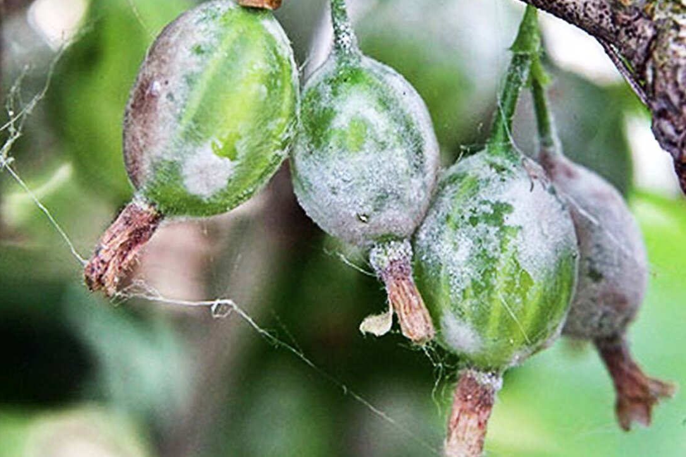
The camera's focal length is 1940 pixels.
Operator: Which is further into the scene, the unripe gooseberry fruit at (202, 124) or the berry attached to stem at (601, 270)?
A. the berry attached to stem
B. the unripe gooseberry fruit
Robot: A
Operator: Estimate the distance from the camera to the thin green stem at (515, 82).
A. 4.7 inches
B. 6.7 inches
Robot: B
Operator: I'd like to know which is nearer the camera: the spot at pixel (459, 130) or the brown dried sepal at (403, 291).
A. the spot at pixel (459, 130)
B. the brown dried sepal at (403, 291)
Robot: B
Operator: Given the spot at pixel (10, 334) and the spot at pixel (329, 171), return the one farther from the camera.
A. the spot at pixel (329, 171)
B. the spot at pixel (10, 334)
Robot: B
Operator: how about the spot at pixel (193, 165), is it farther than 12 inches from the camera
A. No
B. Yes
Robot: A
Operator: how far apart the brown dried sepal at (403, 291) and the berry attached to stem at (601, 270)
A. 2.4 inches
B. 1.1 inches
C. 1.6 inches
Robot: B
